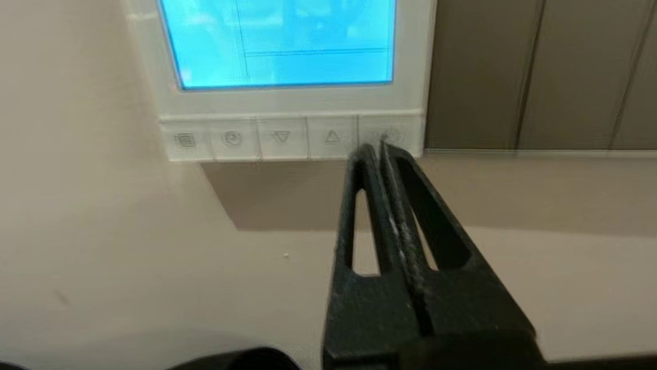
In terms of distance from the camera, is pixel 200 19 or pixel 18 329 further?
pixel 18 329

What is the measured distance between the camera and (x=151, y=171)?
146 mm

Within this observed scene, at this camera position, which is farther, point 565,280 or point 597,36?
point 565,280

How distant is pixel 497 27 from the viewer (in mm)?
100

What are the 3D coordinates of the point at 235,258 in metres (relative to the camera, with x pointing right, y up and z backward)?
(-0.041, -0.032, -0.169)

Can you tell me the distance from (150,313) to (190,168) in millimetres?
93

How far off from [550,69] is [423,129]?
37mm

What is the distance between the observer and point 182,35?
0.339 feet

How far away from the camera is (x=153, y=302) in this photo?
0.19 m

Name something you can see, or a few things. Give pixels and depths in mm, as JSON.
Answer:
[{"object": "blue lit screen", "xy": [279, 21], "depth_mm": 101}, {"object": "buttons", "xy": [279, 138], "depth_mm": 118}]

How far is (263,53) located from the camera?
0.345 feet

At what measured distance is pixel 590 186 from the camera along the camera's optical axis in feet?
0.47

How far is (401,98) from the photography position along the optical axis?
109 millimetres

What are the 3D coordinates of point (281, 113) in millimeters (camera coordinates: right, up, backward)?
(-14, 21, -114)

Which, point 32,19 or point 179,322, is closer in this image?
point 32,19

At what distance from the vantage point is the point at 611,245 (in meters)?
0.16

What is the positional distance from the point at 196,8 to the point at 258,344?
0.542ft

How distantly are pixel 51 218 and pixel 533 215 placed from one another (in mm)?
198
